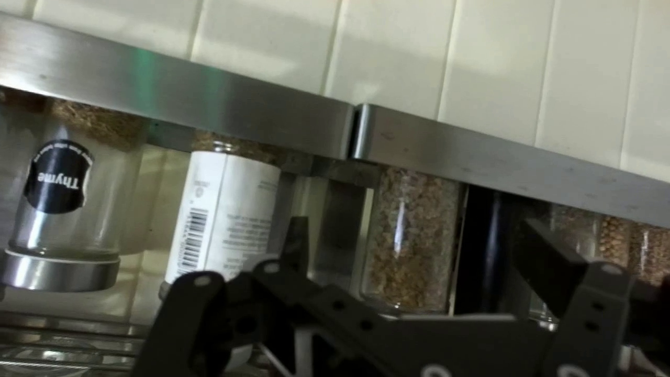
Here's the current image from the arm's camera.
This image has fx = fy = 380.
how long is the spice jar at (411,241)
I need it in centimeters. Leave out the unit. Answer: 6.1
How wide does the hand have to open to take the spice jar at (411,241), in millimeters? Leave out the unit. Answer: 39
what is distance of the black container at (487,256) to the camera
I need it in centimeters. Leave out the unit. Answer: 21.2
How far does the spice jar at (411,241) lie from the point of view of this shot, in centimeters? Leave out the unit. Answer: 17.2
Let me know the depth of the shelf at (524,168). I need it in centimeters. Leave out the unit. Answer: 18.3
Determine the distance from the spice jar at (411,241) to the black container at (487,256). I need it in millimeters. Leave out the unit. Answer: 65
